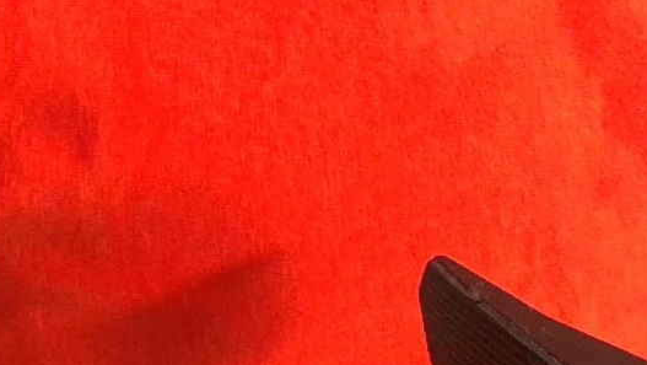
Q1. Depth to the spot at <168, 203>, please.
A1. Estimated at 17.0 cm.

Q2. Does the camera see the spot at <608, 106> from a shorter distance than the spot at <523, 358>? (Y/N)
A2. N

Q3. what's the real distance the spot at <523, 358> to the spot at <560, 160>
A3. ~11.5 cm

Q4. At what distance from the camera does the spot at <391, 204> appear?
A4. That's 19.2 cm.

